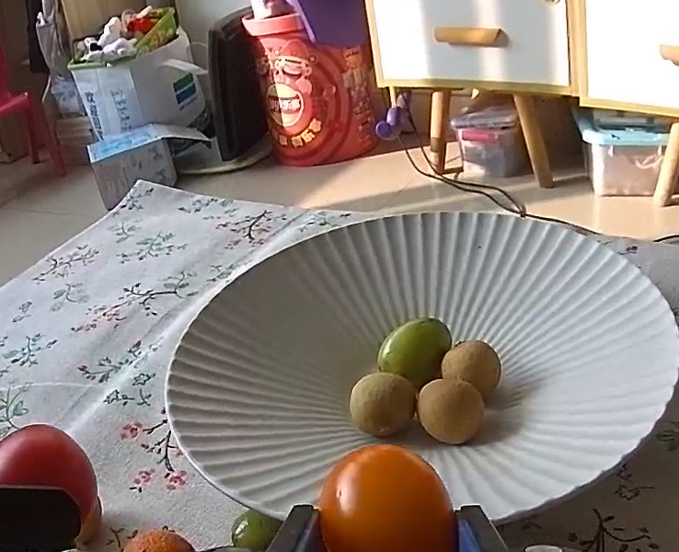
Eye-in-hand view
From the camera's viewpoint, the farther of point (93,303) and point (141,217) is point (141,217).
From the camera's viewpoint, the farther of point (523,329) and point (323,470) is point (523,329).
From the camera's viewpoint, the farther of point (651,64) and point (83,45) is point (83,45).
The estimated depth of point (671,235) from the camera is 101 cm.
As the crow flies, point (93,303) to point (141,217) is 13 cm.
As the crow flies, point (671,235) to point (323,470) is 95 cm.
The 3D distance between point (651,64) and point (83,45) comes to 131 cm.
